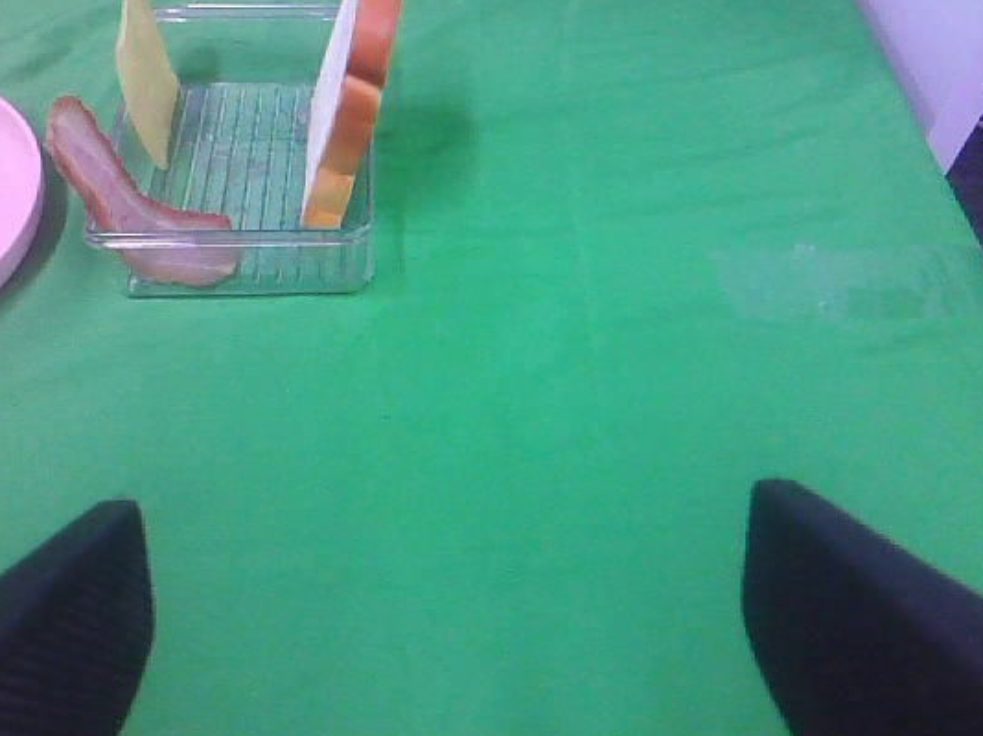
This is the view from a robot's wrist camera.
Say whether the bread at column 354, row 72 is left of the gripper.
yes
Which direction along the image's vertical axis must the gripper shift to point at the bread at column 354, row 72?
up
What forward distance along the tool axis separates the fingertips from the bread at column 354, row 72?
326 millimetres
